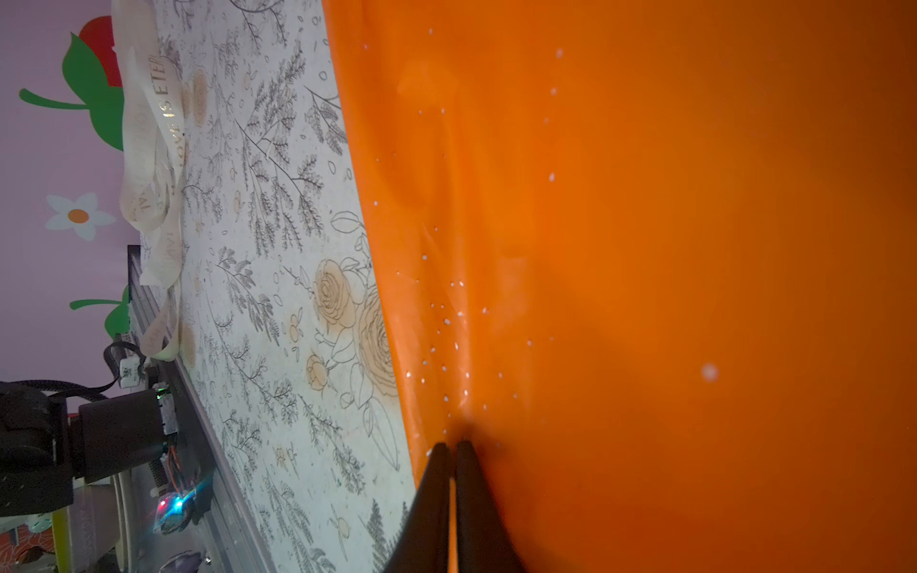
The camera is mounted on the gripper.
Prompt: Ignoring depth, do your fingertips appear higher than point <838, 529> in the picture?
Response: yes

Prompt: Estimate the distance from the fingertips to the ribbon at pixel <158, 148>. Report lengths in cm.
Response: 39.6 centimeters

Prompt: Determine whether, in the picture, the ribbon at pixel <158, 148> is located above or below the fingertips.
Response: above

